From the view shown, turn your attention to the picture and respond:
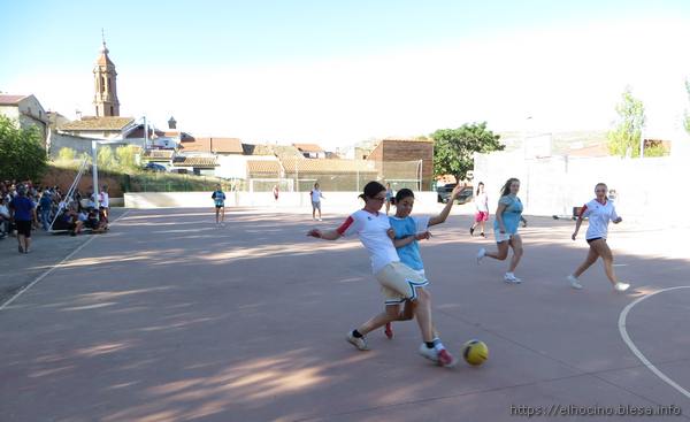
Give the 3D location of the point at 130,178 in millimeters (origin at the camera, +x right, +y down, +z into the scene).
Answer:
(-15881, -2384, 37062)

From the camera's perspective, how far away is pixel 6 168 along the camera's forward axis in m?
22.5

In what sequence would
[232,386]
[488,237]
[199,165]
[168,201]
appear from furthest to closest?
[199,165] > [168,201] > [488,237] > [232,386]

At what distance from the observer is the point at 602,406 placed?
146 inches

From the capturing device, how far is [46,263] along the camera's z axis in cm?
1046

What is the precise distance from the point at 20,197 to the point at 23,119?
36455 millimetres

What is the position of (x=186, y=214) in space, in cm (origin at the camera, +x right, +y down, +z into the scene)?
(-869, 19, 2750)

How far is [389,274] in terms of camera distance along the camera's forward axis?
177 inches

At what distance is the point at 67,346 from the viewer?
5141 mm

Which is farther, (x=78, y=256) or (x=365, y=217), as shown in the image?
(x=78, y=256)

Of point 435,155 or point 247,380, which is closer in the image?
point 247,380

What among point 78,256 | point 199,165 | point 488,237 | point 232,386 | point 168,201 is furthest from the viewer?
point 199,165

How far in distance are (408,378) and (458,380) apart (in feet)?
1.36

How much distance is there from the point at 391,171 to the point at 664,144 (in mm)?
40189

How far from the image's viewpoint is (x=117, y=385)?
163 inches

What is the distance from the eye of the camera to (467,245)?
13.4 m

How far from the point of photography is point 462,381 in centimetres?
420

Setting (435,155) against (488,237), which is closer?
(488,237)

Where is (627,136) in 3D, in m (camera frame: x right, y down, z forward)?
(24.29, -6.43, 43.06)

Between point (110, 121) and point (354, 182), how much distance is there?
171 feet

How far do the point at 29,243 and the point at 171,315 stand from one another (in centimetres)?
833

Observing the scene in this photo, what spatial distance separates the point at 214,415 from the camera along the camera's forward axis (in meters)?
3.60

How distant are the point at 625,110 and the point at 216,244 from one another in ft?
135
